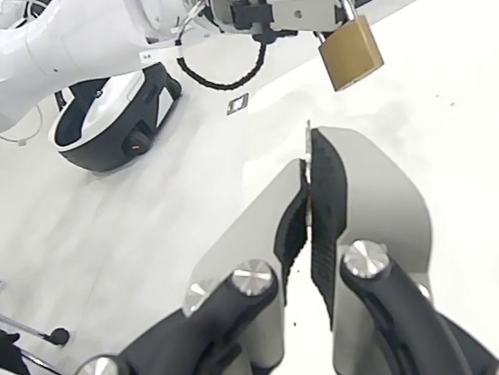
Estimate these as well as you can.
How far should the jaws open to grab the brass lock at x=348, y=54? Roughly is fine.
about 3 centimetres
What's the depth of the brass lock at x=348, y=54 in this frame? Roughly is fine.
about 27 centimetres
